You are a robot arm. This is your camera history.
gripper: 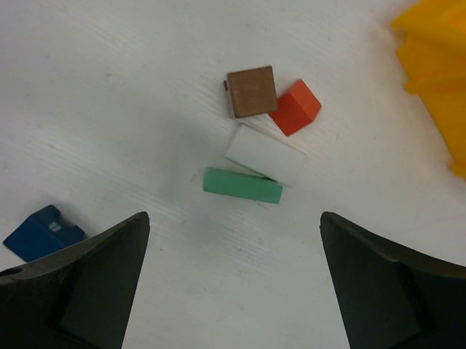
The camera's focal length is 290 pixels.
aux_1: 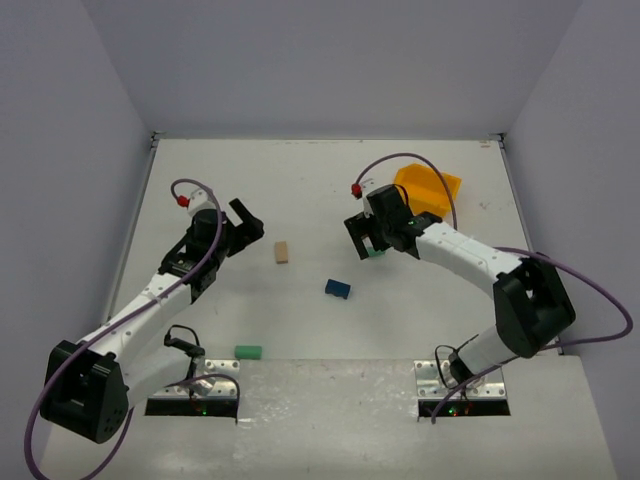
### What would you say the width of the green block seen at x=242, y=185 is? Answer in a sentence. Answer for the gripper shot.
My estimate is 1.9 cm.

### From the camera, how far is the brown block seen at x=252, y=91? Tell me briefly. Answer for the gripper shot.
18.2 cm.

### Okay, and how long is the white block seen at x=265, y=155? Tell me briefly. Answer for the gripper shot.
close to 6.1 cm

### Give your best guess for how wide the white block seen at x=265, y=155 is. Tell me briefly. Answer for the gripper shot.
About 2.9 cm, judging by the image.

